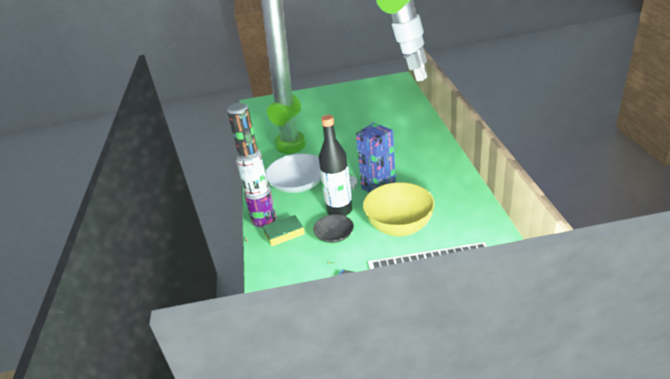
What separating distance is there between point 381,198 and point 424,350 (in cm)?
81.7

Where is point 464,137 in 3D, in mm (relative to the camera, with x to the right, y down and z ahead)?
(408, -163, 1684)

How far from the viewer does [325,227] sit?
1477 mm

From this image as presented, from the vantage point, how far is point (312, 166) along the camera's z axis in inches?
67.53

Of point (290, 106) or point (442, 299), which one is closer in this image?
point (442, 299)

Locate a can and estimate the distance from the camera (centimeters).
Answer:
[252, 174], 141.2 centimeters

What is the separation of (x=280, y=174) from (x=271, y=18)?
47.3cm

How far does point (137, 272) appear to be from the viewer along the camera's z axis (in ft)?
4.992

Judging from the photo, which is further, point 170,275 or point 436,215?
point 170,275

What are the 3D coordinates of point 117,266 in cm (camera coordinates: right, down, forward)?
(-56.0, 19.8, 137.8)

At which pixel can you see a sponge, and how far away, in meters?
(283,230), 1.459 meters

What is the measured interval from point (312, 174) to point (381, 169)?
267 millimetres

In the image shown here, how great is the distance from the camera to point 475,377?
755 mm

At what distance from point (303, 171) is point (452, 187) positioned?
0.471 metres

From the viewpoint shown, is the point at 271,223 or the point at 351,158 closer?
the point at 271,223

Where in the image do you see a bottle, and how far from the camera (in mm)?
(334, 171), 1427 mm

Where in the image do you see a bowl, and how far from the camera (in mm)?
[333, 228], 1477 mm

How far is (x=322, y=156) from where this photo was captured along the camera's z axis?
141.8 cm

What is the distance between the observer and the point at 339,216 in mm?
1482

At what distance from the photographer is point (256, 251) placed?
1.442 metres

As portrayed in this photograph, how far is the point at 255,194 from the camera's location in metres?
1.450
